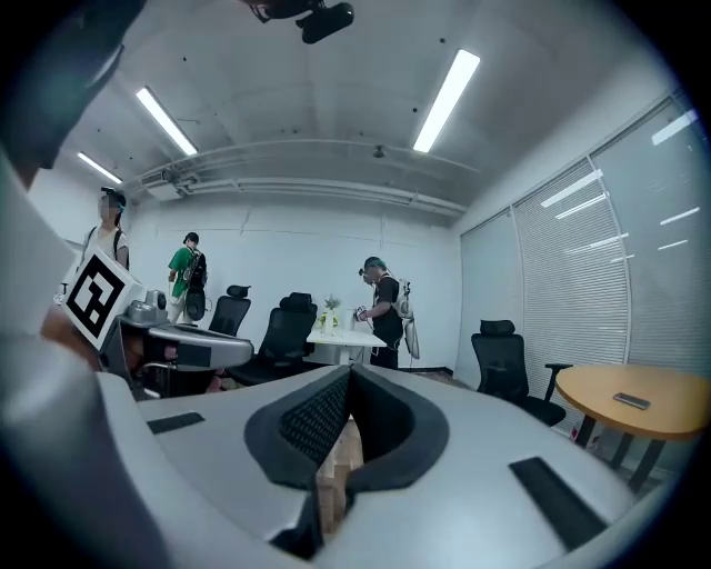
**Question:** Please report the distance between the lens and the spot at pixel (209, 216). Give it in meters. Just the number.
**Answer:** 2.658

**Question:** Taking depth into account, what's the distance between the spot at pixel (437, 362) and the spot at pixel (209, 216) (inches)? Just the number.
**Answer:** 199.0

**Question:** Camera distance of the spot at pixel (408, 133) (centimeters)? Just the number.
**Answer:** 193.6

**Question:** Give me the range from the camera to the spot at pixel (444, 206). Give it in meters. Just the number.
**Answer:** 2.445

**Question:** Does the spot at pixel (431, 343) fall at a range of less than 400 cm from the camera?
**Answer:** Yes.

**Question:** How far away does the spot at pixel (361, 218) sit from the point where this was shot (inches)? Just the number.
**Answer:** 112.8

